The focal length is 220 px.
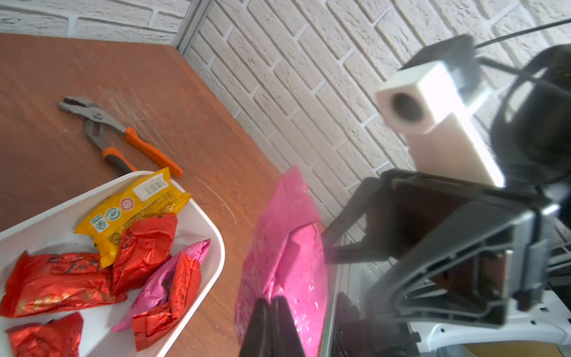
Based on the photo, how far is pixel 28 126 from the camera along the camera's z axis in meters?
0.27

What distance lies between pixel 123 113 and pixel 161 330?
1.114ft

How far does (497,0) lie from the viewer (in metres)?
0.42

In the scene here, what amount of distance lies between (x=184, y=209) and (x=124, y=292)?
0.11 m

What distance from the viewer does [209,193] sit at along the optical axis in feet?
1.36

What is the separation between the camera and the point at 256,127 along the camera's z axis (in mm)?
669

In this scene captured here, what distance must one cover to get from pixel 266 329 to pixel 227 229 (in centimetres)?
34.8

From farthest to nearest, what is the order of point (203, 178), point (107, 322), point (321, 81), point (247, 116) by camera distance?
point (247, 116), point (321, 81), point (203, 178), point (107, 322)

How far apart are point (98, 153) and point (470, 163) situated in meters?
0.42

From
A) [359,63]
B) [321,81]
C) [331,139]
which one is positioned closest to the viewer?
[359,63]

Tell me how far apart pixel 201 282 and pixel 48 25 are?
0.49 meters

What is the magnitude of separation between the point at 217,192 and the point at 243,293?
0.36m

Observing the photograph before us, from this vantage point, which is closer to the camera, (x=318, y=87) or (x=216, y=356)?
(x=216, y=356)

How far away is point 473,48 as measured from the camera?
12.9 centimetres

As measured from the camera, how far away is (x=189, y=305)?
0.23 metres

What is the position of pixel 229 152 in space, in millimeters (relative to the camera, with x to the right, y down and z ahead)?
(-135, -59, 526)

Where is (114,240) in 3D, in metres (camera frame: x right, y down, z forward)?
(-0.187, 0.064, 0.234)

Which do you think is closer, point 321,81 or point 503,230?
point 503,230

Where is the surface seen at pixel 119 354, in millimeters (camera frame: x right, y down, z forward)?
(-172, 171, 223)

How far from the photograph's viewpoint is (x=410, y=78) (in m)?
0.13

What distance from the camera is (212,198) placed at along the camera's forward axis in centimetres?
41.5

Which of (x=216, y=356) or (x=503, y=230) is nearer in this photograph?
(x=503, y=230)

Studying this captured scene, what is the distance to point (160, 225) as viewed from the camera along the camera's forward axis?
24.8 centimetres
